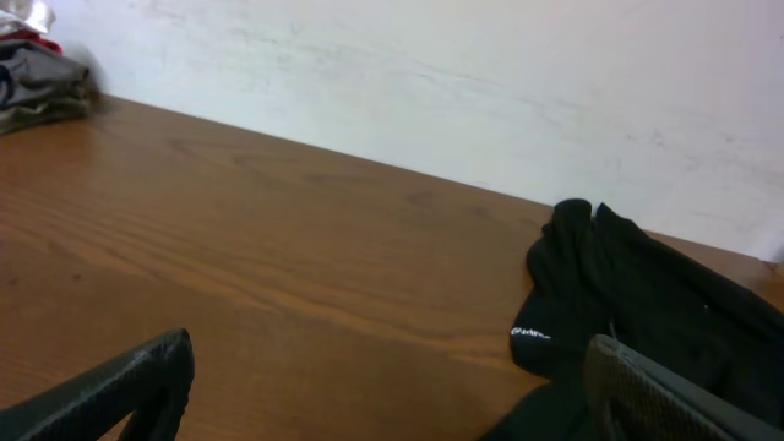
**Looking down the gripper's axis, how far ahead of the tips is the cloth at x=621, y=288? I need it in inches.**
I'd say 11.5 in.

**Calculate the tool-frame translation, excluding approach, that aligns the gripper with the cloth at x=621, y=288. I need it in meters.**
Go 0.254 m right and 0.178 m down.

